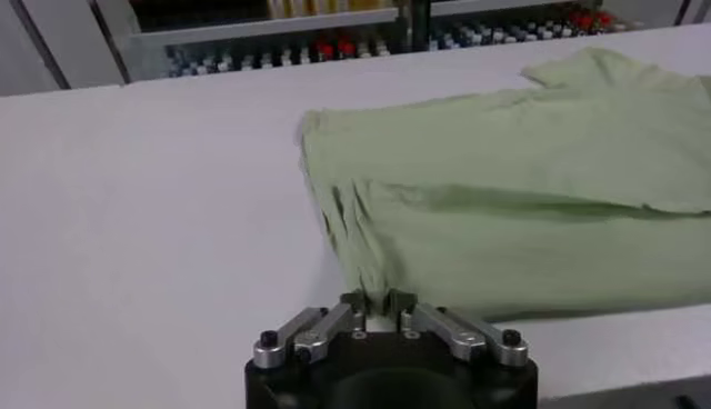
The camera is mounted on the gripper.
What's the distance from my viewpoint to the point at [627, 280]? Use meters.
0.264 m
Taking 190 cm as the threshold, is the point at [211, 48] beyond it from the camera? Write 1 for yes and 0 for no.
0
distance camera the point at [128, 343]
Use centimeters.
25.4 cm
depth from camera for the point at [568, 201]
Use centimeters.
32.4 cm
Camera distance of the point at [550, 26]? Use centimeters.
142.3 cm
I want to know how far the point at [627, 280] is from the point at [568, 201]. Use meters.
0.084 m
